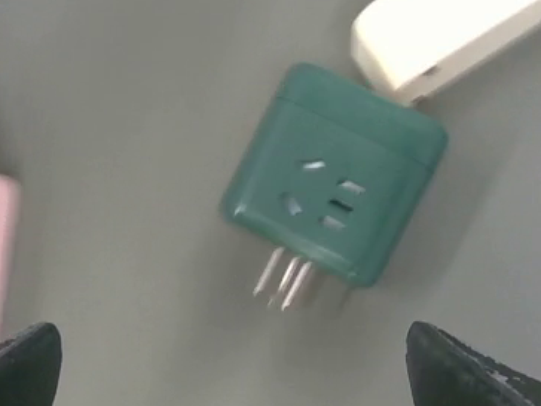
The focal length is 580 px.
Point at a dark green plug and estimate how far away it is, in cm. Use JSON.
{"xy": [338, 168], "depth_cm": 17.8}
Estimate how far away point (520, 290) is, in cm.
22.5
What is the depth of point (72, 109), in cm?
25.3
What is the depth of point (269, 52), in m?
0.240
